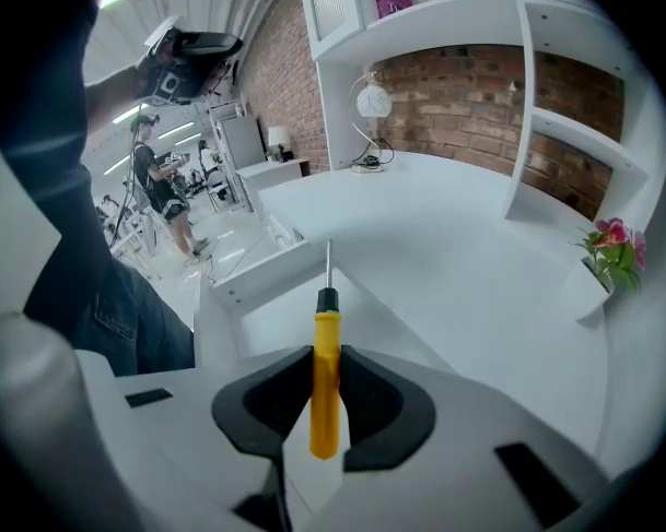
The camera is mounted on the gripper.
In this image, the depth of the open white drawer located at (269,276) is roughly 379 millimetres.
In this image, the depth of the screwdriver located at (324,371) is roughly 100 millimetres.
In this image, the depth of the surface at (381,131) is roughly 714 millimetres.
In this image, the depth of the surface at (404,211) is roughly 342 millimetres.
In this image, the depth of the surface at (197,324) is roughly 204 millimetres.
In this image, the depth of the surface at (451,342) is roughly 134 millimetres.
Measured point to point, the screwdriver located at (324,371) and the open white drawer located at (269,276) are 319 millimetres apart.
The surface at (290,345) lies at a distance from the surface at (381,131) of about 1025 millimetres.
